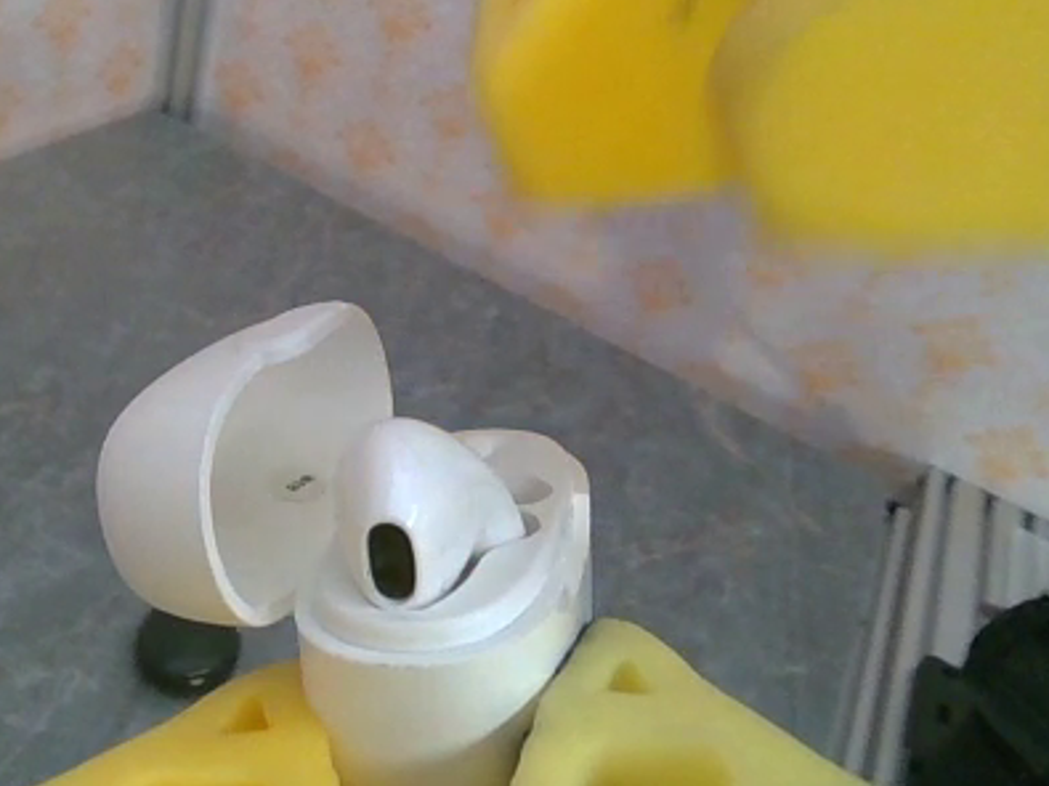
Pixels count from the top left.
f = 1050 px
Query: If a scanner read the photo column by column starting from the left, which would it reach first: the white earbud seen at (418,500) or the lid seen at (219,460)? Format: JSON
Result: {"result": "the lid"}
Query: On a slide of this picture viewed from its printed side, which way from the lid is the white earbud seen at (418,500), right or left? Format: JSON
Result: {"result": "right"}
